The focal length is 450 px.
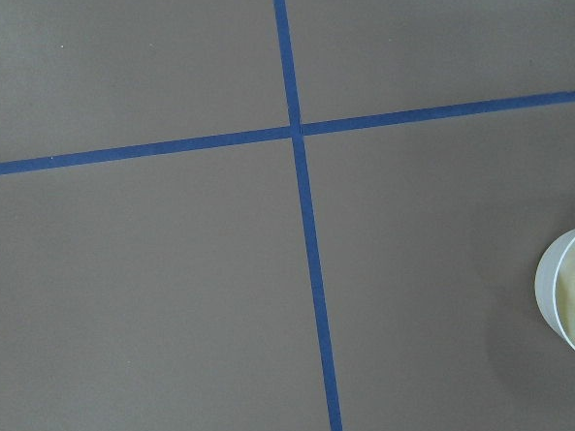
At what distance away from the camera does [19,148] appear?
0.37m

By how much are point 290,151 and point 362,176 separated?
0.209ft

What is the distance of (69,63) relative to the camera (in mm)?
375

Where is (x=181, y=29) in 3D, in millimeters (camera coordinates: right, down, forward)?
(-88, -156, 378)

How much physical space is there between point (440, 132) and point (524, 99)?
0.249 feet

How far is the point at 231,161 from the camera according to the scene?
376 mm

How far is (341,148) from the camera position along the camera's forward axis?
37.9 centimetres

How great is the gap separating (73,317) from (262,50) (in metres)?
0.27

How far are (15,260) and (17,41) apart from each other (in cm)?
18.4

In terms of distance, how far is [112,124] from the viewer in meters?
0.38

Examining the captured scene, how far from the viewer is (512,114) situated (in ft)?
1.25

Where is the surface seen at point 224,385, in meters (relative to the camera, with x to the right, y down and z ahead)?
(-0.053, 0.142, 0.373)

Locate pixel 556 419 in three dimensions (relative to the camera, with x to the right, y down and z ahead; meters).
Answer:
(0.226, 0.172, 0.378)

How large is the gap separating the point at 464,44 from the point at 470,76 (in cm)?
2.7

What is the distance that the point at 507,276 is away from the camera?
0.38 metres

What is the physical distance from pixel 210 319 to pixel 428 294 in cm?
18.3

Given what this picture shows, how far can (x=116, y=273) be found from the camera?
37.2cm

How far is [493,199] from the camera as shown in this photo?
1.245 feet
